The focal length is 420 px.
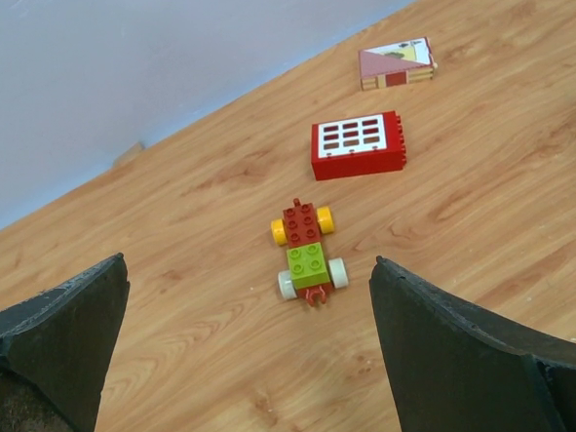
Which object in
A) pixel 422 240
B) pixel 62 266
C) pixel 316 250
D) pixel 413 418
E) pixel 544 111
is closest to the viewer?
pixel 413 418

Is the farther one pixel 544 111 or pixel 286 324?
pixel 544 111

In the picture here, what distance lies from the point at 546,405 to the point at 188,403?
0.36 metres

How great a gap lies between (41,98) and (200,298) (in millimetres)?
341

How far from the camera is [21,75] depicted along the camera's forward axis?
19.35 inches

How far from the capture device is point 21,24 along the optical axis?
45.9 centimetres

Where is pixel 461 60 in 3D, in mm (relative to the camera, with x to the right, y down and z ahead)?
(221, -199, 558)

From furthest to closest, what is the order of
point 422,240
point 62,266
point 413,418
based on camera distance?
point 62,266 > point 422,240 > point 413,418

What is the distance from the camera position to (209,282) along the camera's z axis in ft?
1.46

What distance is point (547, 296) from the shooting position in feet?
1.17

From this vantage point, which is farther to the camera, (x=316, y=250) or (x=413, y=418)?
(x=316, y=250)

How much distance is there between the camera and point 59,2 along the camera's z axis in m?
0.46

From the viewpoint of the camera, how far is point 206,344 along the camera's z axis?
0.40 m

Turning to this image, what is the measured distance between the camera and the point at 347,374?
356 mm

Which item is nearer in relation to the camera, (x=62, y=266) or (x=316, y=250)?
(x=316, y=250)

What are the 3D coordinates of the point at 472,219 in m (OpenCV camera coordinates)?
(0.174, 0.004, 0.416)

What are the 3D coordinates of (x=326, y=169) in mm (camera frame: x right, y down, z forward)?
(42, -52, 477)

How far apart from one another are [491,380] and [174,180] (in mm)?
521

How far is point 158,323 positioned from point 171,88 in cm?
33.7

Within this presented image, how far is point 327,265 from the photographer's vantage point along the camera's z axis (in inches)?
15.55

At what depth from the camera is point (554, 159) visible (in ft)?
1.42

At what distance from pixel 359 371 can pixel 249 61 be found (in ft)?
1.51

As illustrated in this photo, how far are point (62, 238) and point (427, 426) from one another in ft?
1.82
